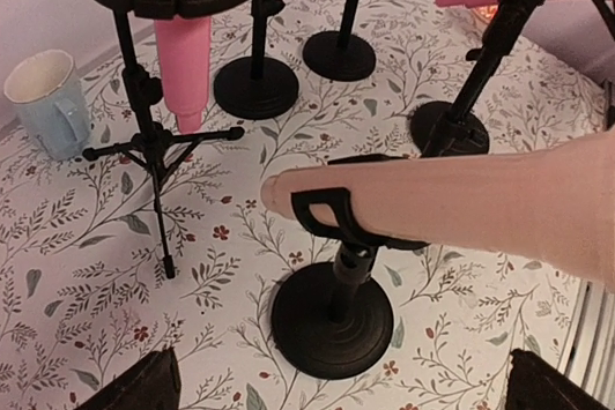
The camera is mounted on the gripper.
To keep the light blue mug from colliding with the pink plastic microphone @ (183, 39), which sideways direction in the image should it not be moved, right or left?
right

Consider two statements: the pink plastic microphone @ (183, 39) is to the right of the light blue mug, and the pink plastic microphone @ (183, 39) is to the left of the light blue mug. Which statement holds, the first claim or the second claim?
the first claim

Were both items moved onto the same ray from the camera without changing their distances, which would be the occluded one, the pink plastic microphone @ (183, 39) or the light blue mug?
the light blue mug

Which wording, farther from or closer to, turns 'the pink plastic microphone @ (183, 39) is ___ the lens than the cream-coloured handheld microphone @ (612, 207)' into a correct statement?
farther from

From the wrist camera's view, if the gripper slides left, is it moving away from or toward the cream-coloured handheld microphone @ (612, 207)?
away from

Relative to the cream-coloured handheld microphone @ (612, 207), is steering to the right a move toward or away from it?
toward

